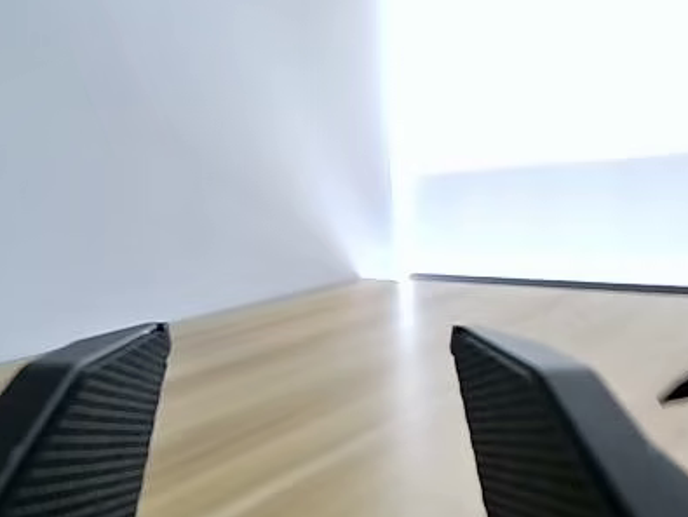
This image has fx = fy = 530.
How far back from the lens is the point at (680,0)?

About 796 millimetres

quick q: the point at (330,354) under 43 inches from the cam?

Yes

